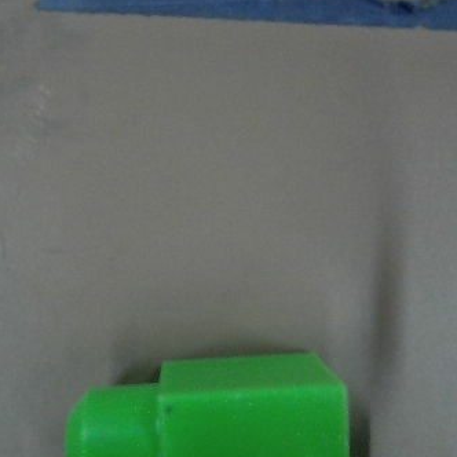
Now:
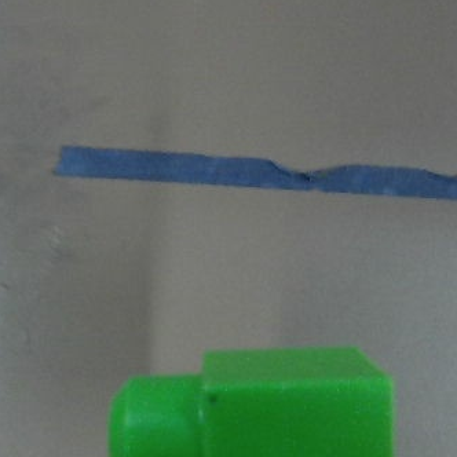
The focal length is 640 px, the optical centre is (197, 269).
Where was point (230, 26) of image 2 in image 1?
out of view
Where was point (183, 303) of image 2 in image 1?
[227, 197]
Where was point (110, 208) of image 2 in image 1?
[119, 57]
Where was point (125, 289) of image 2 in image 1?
[143, 177]
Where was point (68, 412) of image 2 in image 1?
[62, 356]
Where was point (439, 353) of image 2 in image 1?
out of view
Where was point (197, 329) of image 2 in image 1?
[247, 235]
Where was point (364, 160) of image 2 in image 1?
out of view
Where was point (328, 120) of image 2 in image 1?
out of view
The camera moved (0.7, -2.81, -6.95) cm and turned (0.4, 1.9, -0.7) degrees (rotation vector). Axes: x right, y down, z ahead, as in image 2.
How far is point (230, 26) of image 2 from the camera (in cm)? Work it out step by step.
In image 1: out of view, so can't triangulate
Depth: about 21.7 cm
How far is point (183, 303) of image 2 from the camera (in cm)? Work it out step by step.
In image 1: (227, 197)
Lens distortion: small
With the camera's turn undone = (227, 197) rotated by (-0.4, -1.9, 0.7) degrees = (207, 202)
Shift in y = 202 - 303 = -101 px
Pixels from centre = 202 - 269 = -67 px
Depth = (focal length * move down - pixels from centre * move ahead) / shift = (640 * (-2.81) - (-67) * (-6.95)) / (-101) = (-1798.4 - 465.65) / (-101) = -2264.05 / (-101) = 22.4 cm
